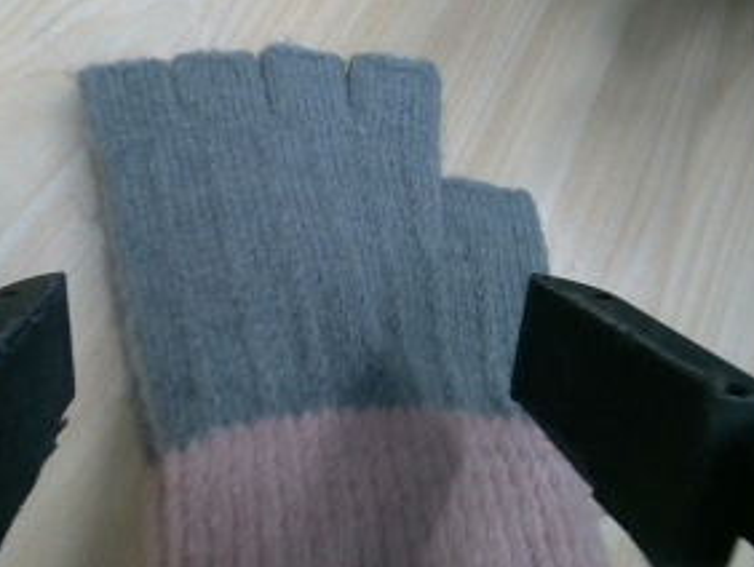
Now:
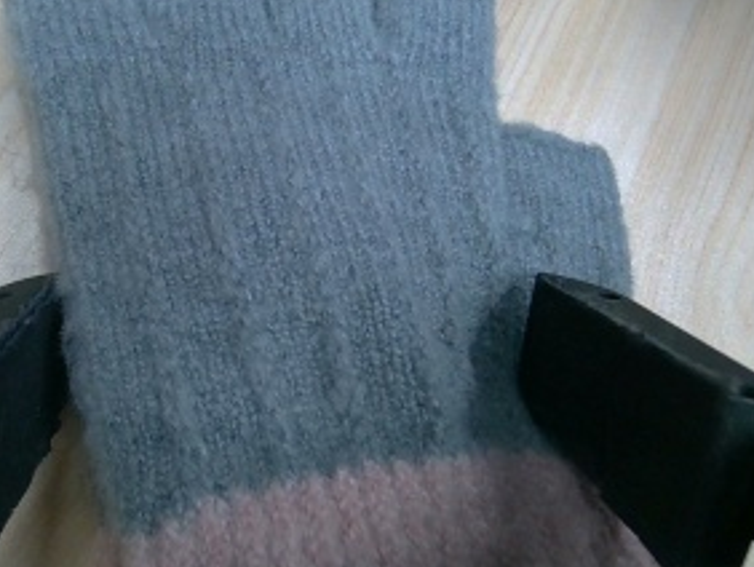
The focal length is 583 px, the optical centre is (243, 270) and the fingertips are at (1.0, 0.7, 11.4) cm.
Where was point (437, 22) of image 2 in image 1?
[394, 102]
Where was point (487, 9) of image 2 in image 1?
[434, 91]
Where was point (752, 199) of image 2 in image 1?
[637, 241]
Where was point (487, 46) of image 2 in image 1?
[433, 120]
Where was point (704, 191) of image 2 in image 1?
[601, 235]
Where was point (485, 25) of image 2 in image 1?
[431, 103]
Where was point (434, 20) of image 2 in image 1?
[392, 100]
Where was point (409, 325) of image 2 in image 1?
[361, 313]
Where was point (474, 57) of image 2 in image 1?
[422, 128]
